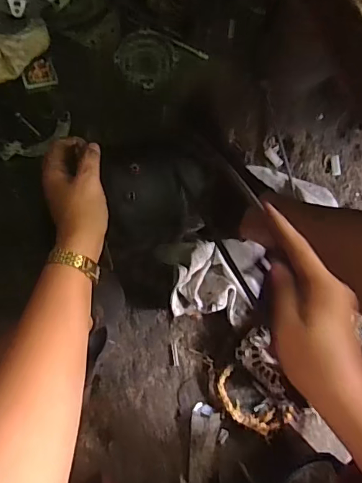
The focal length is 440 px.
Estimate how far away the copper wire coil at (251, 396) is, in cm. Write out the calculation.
Edge pixels: (219, 374), (289, 424)
Actual size ≈ 12.9 cm
Size in pixels = √((289 − 219)² + (424 − 374)²) = 86 px
Distance = focal length × actual size / size in pixels = 440 × 12.9 / 86 = 66.0 cm
